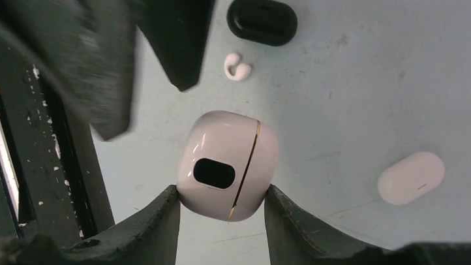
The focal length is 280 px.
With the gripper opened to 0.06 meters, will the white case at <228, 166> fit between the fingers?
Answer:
Yes.
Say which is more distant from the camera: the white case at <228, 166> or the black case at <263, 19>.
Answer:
The black case.
